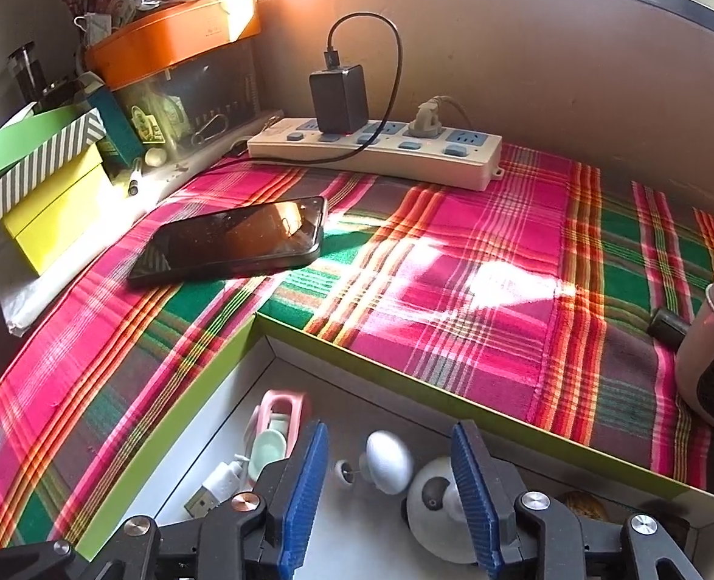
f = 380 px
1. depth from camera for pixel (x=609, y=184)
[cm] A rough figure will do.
29 cm
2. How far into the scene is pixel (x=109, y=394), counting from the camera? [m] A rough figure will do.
0.20 m
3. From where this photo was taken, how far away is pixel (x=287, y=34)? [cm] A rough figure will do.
44 cm
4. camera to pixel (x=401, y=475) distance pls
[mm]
124 mm
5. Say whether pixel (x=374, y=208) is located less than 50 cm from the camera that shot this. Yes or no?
yes
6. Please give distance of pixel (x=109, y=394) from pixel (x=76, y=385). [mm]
43 mm
